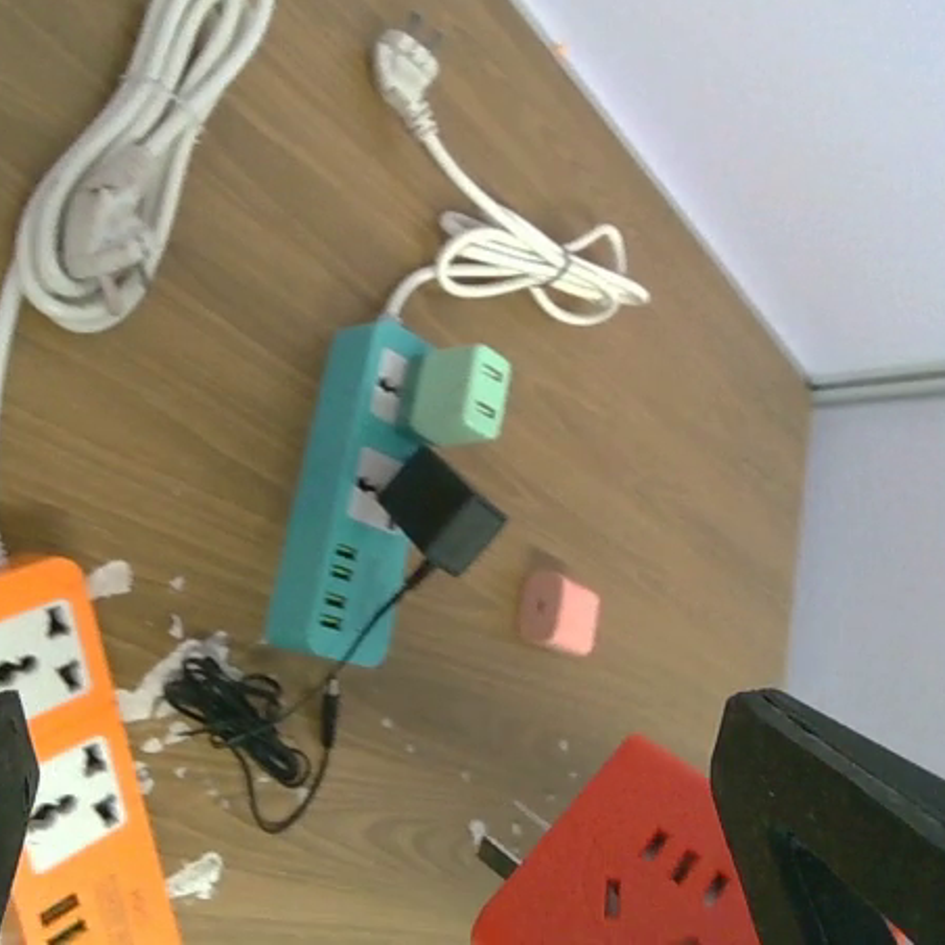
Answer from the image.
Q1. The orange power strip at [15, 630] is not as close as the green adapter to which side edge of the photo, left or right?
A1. right

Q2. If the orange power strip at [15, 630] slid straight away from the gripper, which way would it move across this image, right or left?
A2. left

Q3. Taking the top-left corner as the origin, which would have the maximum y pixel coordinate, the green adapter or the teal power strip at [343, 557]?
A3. the teal power strip

